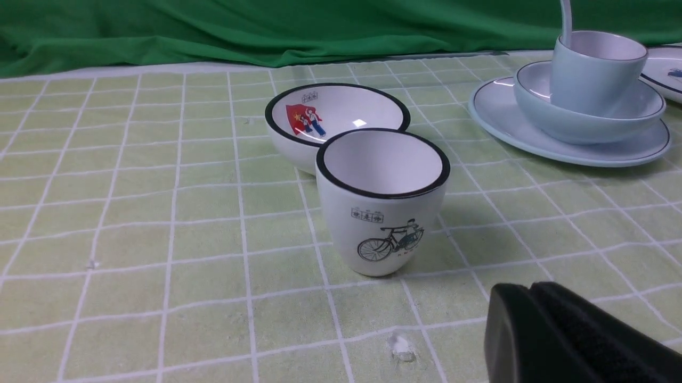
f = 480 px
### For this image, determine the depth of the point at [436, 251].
around 32.6 cm

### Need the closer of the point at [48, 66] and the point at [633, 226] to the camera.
the point at [633, 226]

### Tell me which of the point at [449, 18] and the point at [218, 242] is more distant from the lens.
the point at [449, 18]

